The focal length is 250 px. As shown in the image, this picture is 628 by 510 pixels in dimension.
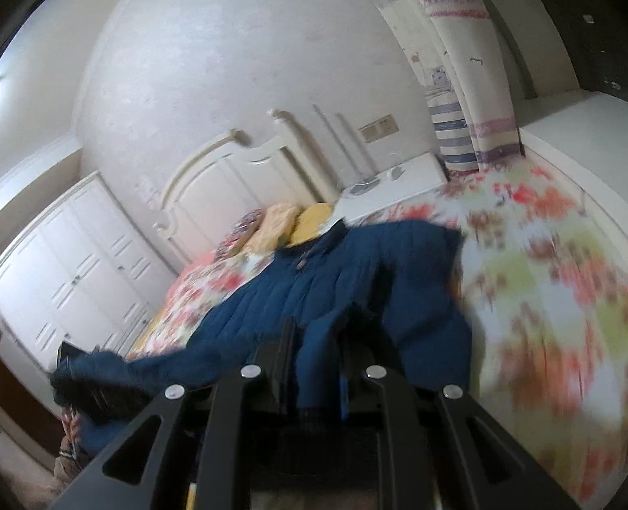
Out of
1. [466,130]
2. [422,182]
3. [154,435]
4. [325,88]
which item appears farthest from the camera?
[325,88]

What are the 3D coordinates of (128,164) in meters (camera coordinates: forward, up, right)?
(1.627, 0.795, -1.607)

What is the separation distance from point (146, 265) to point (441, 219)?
257.5cm

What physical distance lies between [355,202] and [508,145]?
0.756m

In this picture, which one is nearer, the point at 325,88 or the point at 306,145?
the point at 325,88

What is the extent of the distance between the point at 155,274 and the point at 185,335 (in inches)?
80.09

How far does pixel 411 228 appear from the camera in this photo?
14.16 inches

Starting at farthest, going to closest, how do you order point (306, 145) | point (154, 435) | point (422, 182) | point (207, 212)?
1. point (207, 212)
2. point (306, 145)
3. point (422, 182)
4. point (154, 435)

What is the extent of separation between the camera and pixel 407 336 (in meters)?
0.237

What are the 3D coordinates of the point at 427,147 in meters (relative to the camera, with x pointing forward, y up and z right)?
(1.048, 0.524, 0.545)

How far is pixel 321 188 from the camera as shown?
4.250 feet

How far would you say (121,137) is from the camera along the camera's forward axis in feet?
4.798

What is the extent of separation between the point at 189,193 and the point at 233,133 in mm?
612

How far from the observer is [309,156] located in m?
1.213

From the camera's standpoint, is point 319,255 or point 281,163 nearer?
point 319,255

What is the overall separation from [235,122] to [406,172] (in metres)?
0.953

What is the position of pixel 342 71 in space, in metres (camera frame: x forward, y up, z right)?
(0.930, 0.850, 0.129)

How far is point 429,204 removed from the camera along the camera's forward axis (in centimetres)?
44.6

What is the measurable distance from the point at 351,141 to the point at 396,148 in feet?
0.736

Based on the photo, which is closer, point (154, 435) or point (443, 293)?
point (154, 435)

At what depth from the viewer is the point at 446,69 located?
344 mm

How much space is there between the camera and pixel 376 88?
3.095 feet

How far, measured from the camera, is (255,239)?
121.6cm
